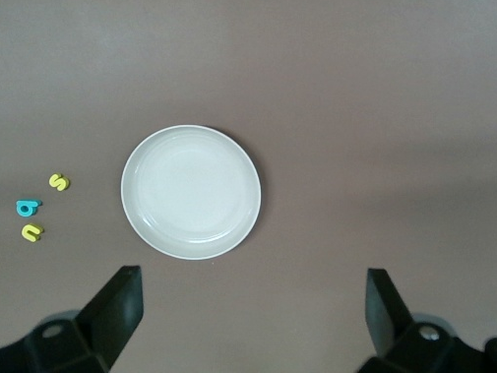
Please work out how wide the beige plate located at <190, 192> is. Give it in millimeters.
200 mm
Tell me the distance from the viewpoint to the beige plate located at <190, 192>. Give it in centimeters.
55.7 cm
